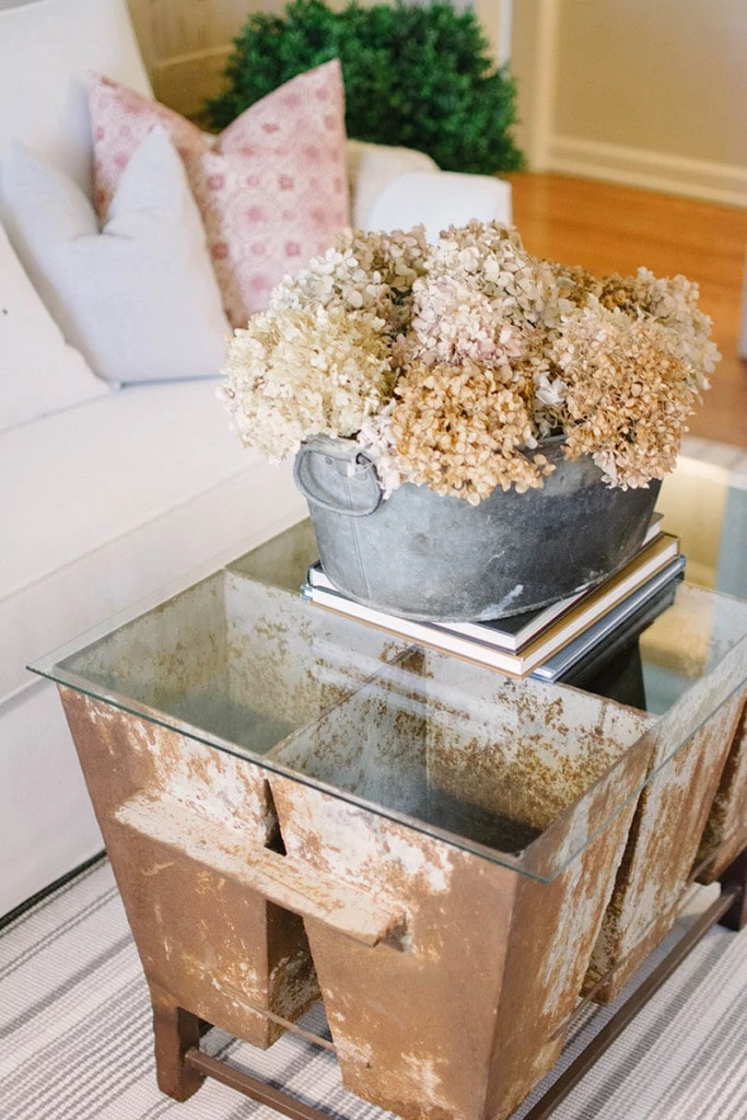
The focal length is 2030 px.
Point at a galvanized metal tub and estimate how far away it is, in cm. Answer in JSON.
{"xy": [466, 538], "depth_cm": 202.3}
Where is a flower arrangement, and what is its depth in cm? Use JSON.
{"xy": [471, 363], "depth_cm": 197.2}
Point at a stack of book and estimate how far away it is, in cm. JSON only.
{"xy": [544, 623], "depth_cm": 211.8}
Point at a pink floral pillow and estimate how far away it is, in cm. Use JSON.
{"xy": [245, 176], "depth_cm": 306.3}
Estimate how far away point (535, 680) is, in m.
2.089
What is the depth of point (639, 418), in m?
1.980
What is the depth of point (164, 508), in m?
2.629
